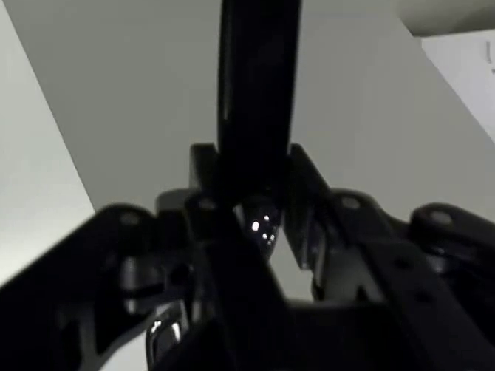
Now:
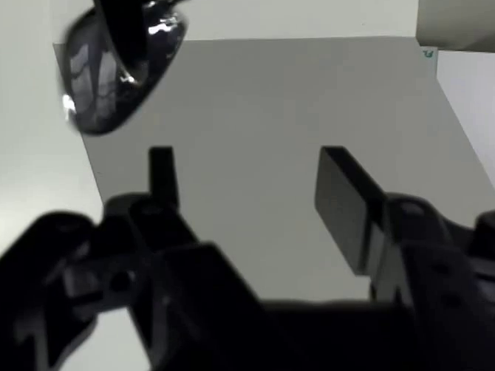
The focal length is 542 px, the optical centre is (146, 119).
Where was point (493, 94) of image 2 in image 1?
[481, 72]
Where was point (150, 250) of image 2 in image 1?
on the gripper
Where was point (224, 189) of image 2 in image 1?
[180, 102]
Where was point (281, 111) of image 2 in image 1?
hidden
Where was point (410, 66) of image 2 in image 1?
[368, 4]
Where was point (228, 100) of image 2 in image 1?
[179, 28]
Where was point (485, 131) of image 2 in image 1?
[481, 110]
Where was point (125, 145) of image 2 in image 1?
[73, 63]
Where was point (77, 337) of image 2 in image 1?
on the gripper
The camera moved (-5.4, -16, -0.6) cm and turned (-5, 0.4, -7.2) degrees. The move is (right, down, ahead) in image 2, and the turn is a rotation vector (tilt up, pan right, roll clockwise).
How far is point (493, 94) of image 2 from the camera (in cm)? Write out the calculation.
In image 1: (481, 72)
Lens distortion: small
Without the rotation = (481, 72) rotated by (5, -0.4, 7.2) degrees = (485, 67)
Disparity in y = 67 − 94 = -27 px
Pixels from centre = 67 − 119 = -52 px
Depth = (focal length × move down − pixels from centre × move ahead) / disparity = (542 × (-16) − (-52) × (-0.6)) / (-27) = (-8672 − 31.2) / (-27) = -8703.2 / (-27) = 322.3 cm
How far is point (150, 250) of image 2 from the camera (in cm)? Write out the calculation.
In image 1: it moves with the camera, so can't triangulate
Estimated depth ≈ 10.5 cm
